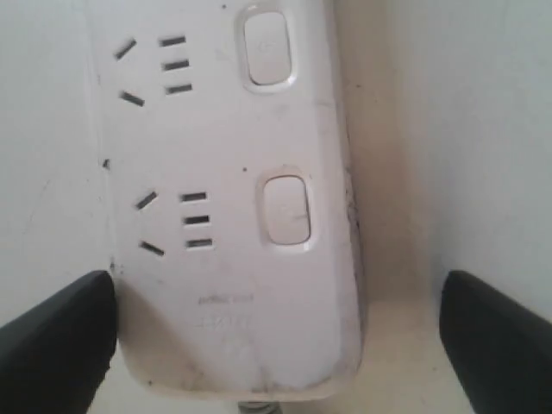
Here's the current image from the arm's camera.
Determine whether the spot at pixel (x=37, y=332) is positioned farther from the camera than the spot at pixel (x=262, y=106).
no
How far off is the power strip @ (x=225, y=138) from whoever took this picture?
10.7 centimeters
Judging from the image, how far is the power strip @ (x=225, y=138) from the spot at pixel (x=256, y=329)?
4.8 centimeters
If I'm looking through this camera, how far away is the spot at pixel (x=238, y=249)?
10.7 centimeters
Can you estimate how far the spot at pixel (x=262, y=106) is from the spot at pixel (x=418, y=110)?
5.6 centimeters
